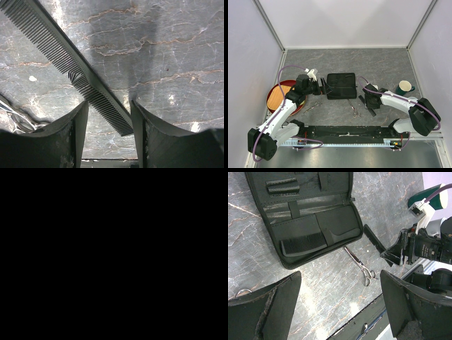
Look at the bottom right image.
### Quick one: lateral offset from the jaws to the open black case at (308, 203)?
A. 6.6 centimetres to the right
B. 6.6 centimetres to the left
B

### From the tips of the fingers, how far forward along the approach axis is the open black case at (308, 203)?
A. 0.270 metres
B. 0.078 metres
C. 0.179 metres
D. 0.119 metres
C

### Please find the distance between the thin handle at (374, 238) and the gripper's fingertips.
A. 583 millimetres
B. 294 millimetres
B

